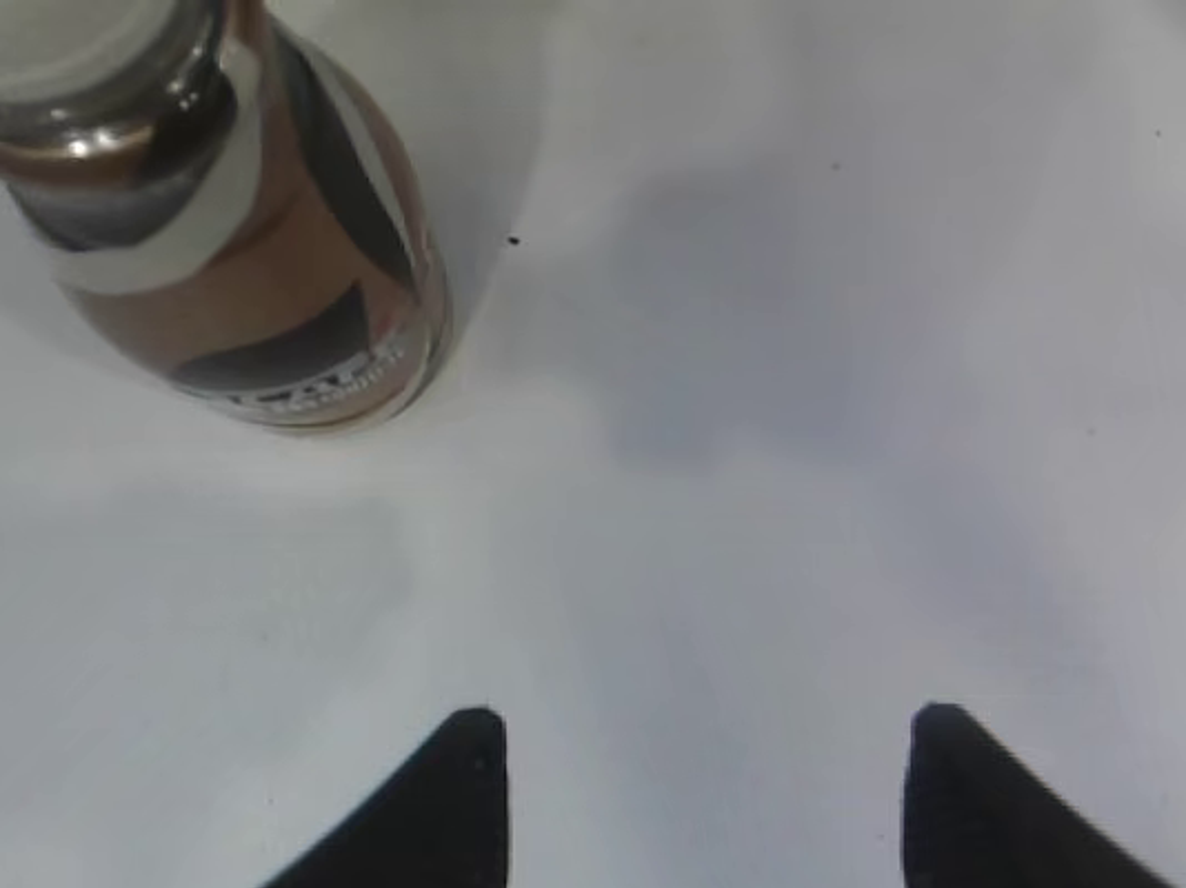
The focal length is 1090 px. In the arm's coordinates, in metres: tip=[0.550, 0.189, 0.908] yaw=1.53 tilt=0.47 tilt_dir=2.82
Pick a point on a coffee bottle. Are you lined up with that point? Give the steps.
Coffee bottle: pixel (225, 212)
Where the gripper would land: (620, 684)
Offset right in the picture ≈ -0.058 m
Offset up in the picture ≈ 0.066 m
Picture right, in the arm's axes = (cos(yaw), sin(yaw)) = (cos(1.53), sin(1.53)) = (0.041, 0.999)
Picture up, in the arm's axes = (-sin(yaw), cos(yaw)) = (-0.999, 0.041)
Move = offset right × picture right + offset up × picture up = -0.058 × (0.041, 0.999) + 0.066 × (-0.999, 0.041) = (-0.068, -0.055) m
New position = tip + move = (0.550, 0.189) + (-0.068, -0.055) = (0.482, 0.134) m
Distance to move = √((-0.068)² + (-0.055)²) = 0.087 m
Lined up (within 0.02 m)? 0.087 ≥ 0.02, so no
